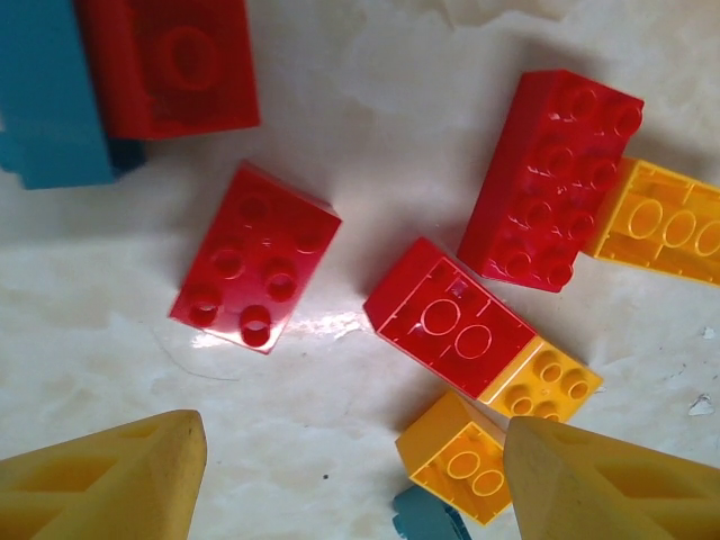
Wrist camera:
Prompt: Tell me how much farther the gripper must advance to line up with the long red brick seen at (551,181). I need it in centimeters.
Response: 6.3

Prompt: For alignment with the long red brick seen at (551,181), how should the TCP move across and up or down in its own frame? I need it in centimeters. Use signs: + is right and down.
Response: (5.9, -3.9)

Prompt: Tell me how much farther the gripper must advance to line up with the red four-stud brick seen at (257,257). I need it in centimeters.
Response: 4.3

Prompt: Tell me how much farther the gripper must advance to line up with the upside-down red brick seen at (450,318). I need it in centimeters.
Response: 5.1

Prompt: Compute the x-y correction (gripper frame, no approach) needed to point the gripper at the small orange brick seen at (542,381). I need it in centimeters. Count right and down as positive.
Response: (6.6, 3.1)

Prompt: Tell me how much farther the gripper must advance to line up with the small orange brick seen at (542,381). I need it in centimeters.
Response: 5.5

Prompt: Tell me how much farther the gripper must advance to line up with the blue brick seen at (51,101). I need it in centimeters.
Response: 2.7

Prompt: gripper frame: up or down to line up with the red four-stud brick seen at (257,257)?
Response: up

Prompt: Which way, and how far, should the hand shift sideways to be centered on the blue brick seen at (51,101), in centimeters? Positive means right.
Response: -6.3

